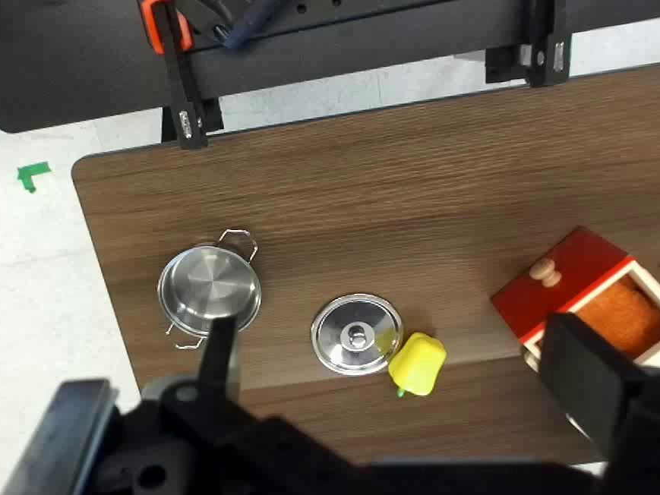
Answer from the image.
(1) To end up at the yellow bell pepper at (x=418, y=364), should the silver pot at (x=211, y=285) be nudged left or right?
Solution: right
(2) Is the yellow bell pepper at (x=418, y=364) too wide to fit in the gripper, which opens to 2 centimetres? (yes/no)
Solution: Yes.
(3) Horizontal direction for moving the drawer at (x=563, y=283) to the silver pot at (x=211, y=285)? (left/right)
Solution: left
